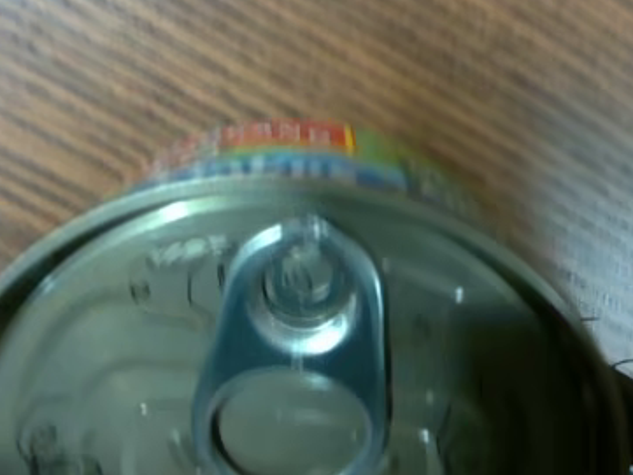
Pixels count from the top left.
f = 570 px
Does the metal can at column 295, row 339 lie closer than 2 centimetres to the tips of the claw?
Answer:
No.
